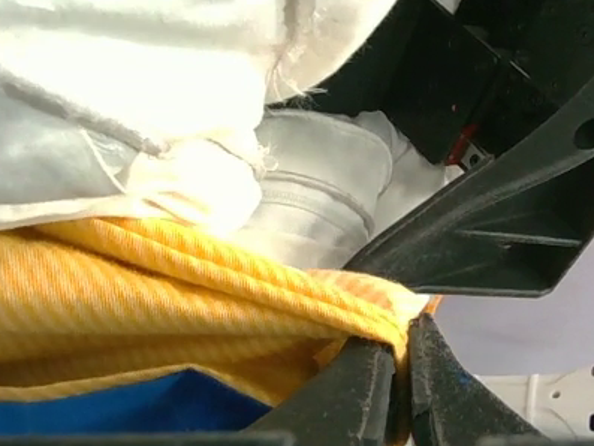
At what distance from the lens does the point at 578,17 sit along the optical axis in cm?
18.9

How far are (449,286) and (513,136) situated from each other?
7.2 cm

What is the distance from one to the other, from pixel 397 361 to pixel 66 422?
0.210 feet

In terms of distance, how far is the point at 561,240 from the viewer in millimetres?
191

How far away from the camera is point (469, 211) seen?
17.1 cm

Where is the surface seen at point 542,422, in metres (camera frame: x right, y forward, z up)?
(0.188, 0.469, -0.154)

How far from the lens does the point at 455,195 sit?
171 mm

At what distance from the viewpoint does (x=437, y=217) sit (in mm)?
170

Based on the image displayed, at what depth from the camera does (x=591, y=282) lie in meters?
0.752

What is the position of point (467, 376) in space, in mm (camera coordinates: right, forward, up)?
(26, 95, -23)

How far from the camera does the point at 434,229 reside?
169mm

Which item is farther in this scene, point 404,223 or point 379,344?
point 404,223

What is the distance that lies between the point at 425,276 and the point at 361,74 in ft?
0.290

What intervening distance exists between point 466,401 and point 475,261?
0.115m

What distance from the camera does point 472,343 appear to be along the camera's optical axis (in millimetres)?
843

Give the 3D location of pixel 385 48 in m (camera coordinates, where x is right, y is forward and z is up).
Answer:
(0.033, 0.236, 0.064)

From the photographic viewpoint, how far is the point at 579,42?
7.49 inches

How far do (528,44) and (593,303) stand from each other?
643 millimetres

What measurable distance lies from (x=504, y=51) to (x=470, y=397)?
0.544 ft
